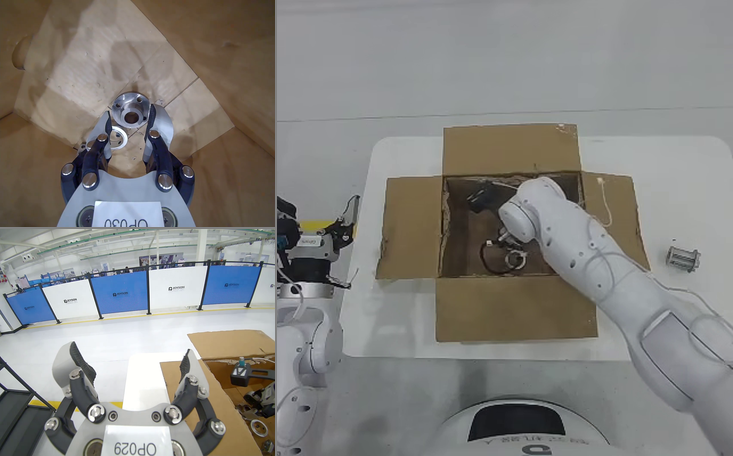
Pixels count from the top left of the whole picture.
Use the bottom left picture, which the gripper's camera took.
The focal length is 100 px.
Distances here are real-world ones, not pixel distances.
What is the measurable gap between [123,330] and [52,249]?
9.19m

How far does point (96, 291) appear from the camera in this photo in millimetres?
2652

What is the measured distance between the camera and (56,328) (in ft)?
9.36

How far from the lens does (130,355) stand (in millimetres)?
1615

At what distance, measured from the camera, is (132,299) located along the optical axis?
2.74m

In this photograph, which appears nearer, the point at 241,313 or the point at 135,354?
the point at 135,354

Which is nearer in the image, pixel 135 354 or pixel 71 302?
pixel 135 354

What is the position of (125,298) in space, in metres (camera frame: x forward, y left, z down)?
(2.720, 0.216, -1.262)

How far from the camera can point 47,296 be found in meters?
2.73

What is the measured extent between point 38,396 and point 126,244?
996.3 centimetres

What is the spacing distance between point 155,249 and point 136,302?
775.8 cm

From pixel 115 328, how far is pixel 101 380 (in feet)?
4.62

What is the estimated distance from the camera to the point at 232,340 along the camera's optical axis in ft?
1.12

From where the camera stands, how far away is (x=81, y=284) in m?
2.56

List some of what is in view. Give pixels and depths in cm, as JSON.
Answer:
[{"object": "fence panels", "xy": [175, 289], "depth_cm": 256.3}, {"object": "glossy floor", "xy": [129, 326], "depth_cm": 248.7}]

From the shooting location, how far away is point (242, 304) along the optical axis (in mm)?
2882

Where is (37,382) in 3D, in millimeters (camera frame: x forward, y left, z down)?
(1347, 1341, 521)

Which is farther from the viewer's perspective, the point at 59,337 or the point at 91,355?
the point at 59,337
